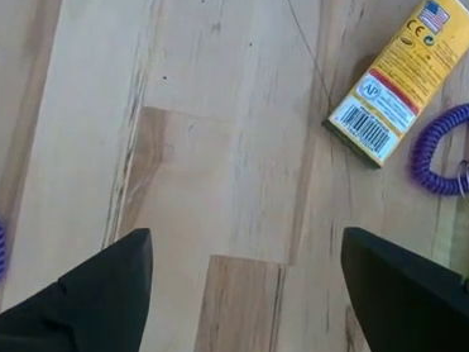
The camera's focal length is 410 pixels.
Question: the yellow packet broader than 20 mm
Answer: yes

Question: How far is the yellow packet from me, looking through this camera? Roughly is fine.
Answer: The yellow packet sits about 201 mm away.

